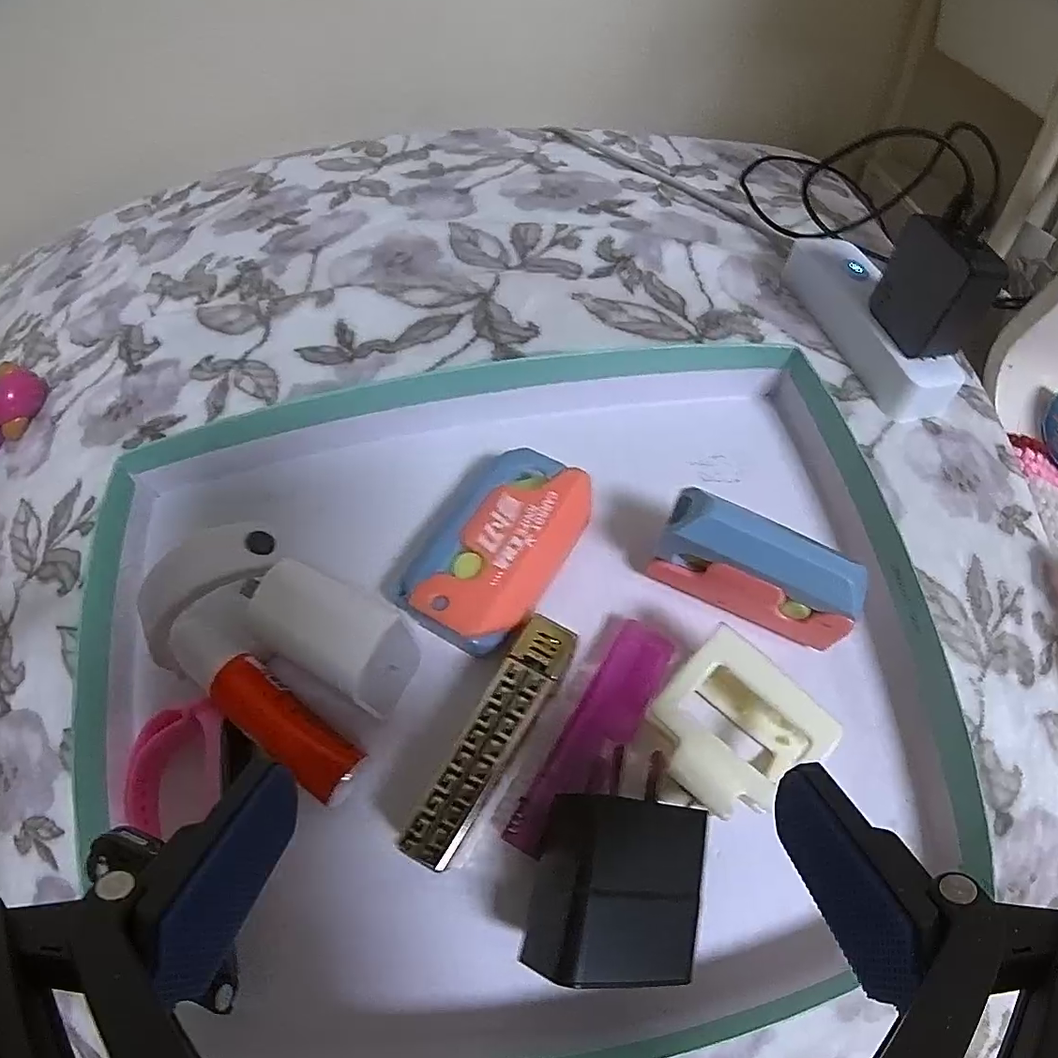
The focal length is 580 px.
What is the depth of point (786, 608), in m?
0.172
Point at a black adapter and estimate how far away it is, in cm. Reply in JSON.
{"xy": [940, 286], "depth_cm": 17.8}
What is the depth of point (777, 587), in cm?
16.5
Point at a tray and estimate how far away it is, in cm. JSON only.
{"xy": [387, 981], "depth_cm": 14.9}
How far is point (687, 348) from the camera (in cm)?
21.0
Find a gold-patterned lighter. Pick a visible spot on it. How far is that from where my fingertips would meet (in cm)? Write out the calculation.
Where the fingertips would meet: at (536, 754), depth ≈ 12.9 cm
Gold-patterned lighter: at (538, 655), depth ≈ 16.8 cm
Ahead = object depth − fingertip depth = 16.8 − 12.9 = 3.9 cm
Right of the fingertips ≈ 0.1 cm
Down from the fingertips ≈ -1.9 cm
Distance = √(ahead² + right² + down²) = √(3.9² + 0.1² + (-1.9)²) = 4.3 cm
